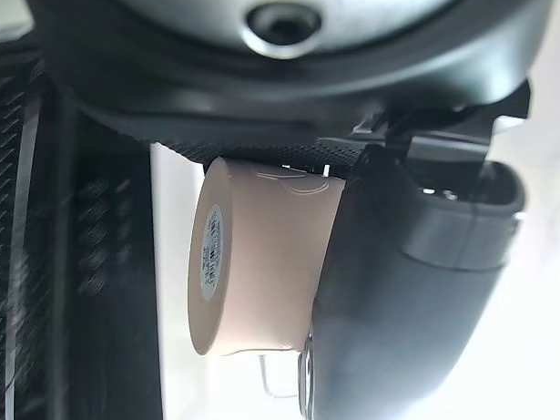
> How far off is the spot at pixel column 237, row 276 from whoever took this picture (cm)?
Approximately 8.3 cm
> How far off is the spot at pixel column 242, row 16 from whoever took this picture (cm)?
Approximately 4.1 cm
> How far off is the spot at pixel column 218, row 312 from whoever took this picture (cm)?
Approximately 8.7 cm
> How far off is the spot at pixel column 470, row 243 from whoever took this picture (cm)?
Approximately 5.4 cm
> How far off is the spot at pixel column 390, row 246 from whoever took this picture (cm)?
Approximately 5.9 cm
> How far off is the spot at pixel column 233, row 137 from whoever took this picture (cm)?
Approximately 6.4 cm
